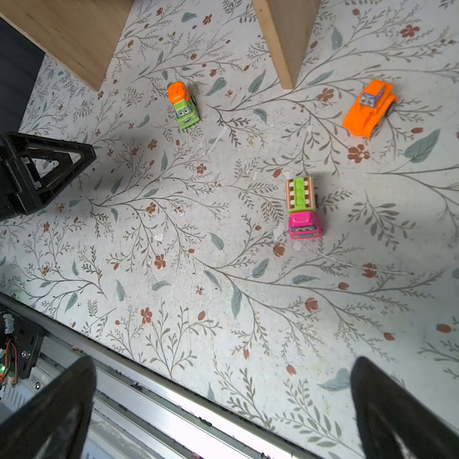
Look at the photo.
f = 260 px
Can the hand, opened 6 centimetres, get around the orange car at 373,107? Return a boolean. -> true
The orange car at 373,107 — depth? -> The camera is 22.8 centimetres from the orange car at 373,107.
